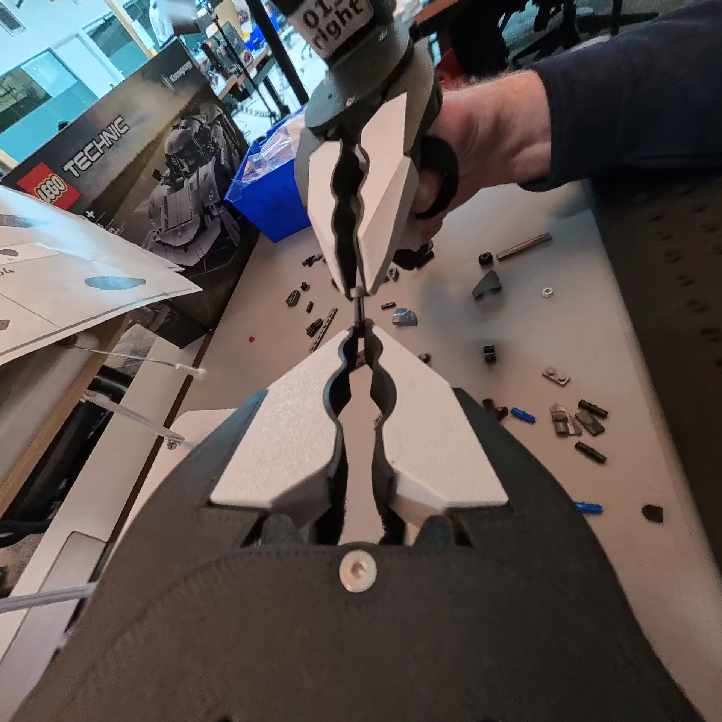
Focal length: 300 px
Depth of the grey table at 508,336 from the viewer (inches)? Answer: 10.0 in
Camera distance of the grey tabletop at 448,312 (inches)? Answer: 11.6 in
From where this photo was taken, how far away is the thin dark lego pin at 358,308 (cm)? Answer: 14.1 cm
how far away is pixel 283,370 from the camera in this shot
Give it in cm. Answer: 36.3 cm
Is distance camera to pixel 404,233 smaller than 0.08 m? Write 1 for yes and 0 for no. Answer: 0
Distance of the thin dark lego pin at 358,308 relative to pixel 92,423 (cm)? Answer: 134.3 cm
